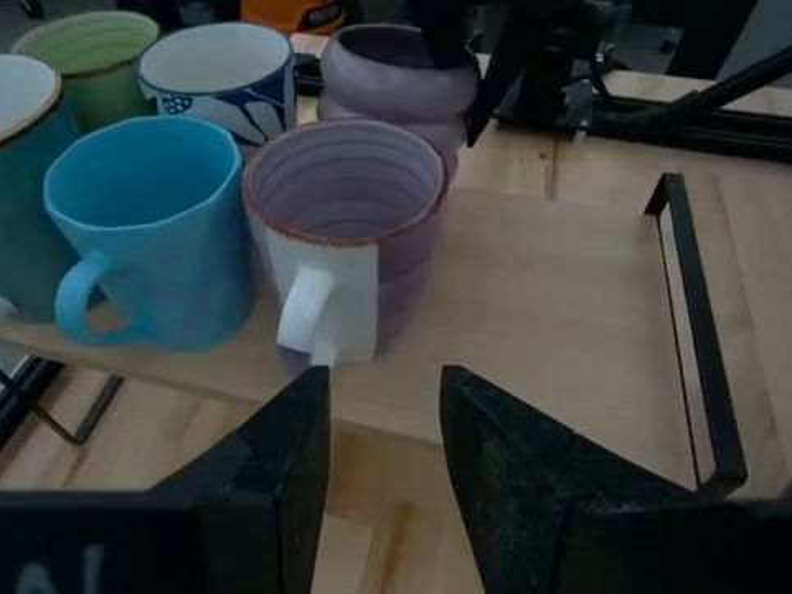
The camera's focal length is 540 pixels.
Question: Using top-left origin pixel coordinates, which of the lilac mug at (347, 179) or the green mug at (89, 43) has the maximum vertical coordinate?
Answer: the lilac mug

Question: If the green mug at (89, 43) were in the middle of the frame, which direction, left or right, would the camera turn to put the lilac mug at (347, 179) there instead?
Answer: right

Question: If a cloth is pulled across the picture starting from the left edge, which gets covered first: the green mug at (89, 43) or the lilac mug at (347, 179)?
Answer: the green mug

